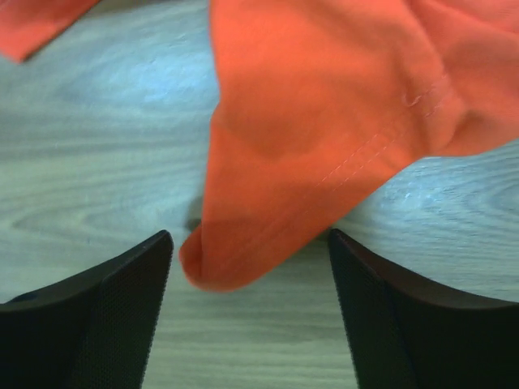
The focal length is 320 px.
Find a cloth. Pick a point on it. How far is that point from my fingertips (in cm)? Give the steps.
Where the fingertips would meet: pixel (248, 238), depth ≈ 14.9 cm
Cloth: pixel (343, 91), depth ≈ 11.8 cm
Ahead = object depth - fingertip depth = 11.8 - 14.9 = -3.1 cm
Right of the fingertips ≈ 3.6 cm
Down from the fingertips ≈ -5.9 cm
Distance = √(ahead² + right² + down²) = √((-3.1)² + 3.6² + (-5.9)²) = 7.6 cm
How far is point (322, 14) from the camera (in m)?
0.101
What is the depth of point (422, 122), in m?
0.106
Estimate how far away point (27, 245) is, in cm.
18.1
